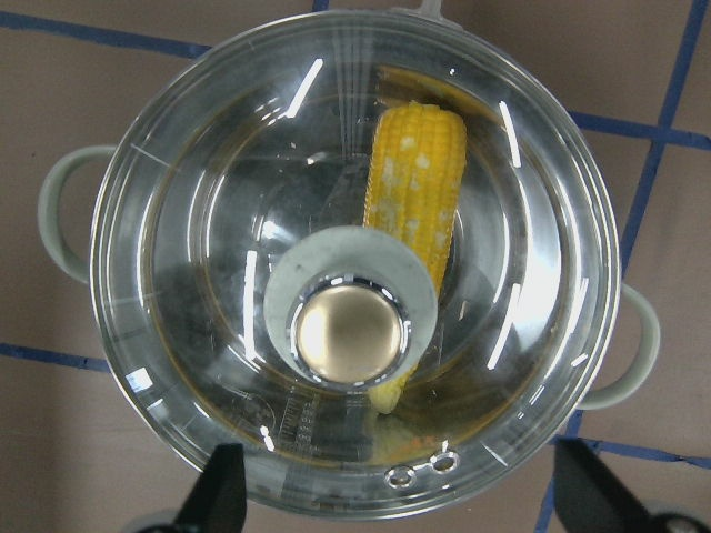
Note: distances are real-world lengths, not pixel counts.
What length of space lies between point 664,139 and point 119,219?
34.5 cm

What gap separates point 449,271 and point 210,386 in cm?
15.8

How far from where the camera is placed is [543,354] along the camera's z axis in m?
0.26

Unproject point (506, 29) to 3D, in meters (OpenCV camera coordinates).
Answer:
(0.094, -0.153, 0.335)

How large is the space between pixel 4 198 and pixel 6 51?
0.10 m

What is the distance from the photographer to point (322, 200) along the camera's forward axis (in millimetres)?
327

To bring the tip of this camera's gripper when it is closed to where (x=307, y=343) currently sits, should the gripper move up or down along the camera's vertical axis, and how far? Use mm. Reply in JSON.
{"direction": "up", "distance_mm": 33}

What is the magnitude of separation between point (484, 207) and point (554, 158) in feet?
0.26

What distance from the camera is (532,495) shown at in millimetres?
417

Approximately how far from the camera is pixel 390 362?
0.18m

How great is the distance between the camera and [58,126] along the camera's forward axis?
35.5cm

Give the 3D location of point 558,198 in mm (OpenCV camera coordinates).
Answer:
(92, -31, 241)

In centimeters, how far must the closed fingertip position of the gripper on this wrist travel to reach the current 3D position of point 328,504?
11.6

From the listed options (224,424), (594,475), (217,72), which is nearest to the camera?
(594,475)

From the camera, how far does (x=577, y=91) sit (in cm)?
34.4

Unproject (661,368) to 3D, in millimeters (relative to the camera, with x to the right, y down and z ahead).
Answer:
(228, 80, 391)

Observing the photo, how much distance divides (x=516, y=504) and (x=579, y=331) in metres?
0.24

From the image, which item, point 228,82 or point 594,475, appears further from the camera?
point 228,82

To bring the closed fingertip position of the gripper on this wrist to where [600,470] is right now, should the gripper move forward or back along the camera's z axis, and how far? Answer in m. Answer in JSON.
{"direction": "back", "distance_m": 0.034}

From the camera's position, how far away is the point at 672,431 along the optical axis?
0.40 metres

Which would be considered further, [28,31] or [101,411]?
[101,411]

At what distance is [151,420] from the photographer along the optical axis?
251 millimetres

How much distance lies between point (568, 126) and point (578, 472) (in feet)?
0.48

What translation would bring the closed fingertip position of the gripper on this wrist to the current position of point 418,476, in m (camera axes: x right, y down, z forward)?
(0.017, 0.048, 0.099)

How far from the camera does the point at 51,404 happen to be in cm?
40.3

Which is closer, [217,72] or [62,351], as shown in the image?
[217,72]

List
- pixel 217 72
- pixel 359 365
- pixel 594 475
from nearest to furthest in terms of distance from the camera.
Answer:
pixel 594 475 → pixel 359 365 → pixel 217 72
